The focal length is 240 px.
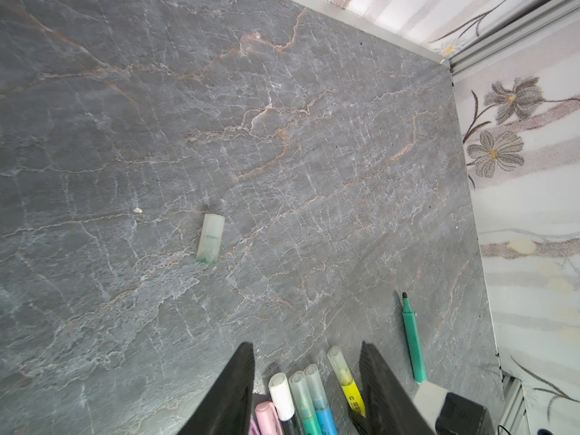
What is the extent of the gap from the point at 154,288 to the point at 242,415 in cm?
12.6

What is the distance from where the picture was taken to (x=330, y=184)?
0.916ft

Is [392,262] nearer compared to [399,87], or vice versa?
[392,262]

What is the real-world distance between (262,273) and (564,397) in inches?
29.85

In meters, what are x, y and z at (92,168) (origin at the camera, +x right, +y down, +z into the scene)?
(-0.127, -0.030, 0.169)

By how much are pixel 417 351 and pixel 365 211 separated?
0.192 meters

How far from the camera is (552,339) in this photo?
49.0 cm

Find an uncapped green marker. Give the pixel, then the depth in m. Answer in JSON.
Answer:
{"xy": [414, 339], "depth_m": 0.318}

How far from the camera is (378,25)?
395 millimetres

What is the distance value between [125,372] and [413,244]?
356mm

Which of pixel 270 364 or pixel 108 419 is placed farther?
pixel 270 364

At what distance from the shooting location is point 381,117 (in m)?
0.343

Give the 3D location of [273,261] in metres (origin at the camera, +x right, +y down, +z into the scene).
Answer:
(-0.014, 0.039, 0.232)

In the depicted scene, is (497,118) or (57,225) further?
(497,118)

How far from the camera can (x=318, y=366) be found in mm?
251

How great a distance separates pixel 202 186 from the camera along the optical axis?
20.3 cm

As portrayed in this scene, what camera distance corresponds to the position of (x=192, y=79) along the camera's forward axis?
207 millimetres

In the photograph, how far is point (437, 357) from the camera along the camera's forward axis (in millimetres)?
369
